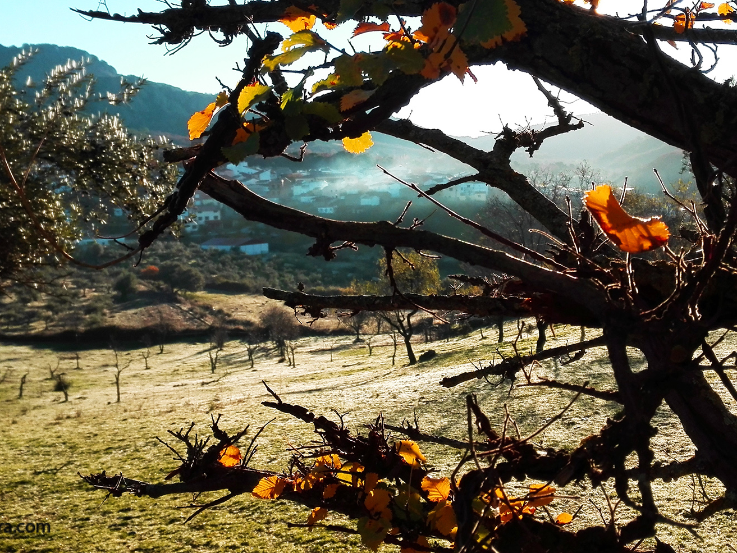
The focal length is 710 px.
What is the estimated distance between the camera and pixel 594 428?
6761 mm

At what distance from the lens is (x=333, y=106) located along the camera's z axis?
114 cm

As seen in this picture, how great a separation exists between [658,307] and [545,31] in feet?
1.75

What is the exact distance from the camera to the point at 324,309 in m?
1.47

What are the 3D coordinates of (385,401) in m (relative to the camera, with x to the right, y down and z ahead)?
(0.21, 1.54, 9.12)

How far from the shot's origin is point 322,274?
37.2m

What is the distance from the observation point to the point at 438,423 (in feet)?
25.5

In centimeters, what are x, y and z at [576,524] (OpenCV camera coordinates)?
(140, 165, 502)

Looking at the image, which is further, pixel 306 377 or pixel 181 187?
pixel 306 377

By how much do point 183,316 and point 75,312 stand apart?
5.74 meters

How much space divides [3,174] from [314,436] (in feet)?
14.0

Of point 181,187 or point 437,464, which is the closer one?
point 181,187

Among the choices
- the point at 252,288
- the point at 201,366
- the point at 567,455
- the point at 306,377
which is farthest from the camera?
the point at 252,288

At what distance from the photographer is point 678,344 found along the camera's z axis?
1091 mm

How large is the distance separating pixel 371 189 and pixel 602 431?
28.8m

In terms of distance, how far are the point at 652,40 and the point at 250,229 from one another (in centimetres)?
4693

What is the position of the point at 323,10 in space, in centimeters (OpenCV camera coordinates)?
(-9, -56, 144)

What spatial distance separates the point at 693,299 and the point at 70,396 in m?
17.8

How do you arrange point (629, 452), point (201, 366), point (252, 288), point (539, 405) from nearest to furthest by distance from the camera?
point (629, 452) < point (539, 405) < point (201, 366) < point (252, 288)

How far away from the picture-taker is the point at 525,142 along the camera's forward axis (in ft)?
6.65

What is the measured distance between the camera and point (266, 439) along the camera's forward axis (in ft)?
29.0

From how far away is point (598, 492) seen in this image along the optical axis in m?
5.61
